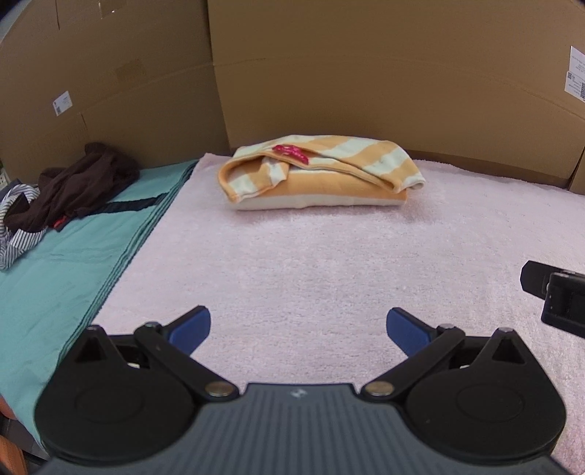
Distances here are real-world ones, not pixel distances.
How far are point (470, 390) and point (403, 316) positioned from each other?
2.59 inches

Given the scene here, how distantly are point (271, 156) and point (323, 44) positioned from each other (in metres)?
0.171

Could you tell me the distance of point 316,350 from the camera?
0.175 m

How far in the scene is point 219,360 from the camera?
0.172 m

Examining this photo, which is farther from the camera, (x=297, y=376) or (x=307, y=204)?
(x=307, y=204)

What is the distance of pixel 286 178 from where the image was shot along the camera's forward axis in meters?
0.277

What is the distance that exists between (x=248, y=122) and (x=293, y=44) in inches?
5.37

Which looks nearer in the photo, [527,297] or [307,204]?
[527,297]

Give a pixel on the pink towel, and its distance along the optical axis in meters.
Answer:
[311,263], 0.238 meters

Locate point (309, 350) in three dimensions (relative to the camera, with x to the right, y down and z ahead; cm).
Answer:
(0.6, 7.4, 17.6)

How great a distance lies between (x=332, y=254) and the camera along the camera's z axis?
0.804ft

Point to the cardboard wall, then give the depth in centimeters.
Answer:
[366,73], 30.1 centimeters

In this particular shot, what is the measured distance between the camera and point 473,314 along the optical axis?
0.180 metres

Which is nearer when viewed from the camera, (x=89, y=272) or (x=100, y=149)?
(x=89, y=272)

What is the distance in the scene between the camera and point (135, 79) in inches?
13.29

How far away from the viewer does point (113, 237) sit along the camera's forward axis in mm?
300

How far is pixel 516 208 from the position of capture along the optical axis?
28.2 cm

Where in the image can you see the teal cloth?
(55,285)

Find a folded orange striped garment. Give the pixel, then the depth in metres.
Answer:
[318, 174], 0.280 metres

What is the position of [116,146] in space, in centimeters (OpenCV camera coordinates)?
(-37.4, -19.4, 43.1)

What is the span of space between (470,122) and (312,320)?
0.360 m
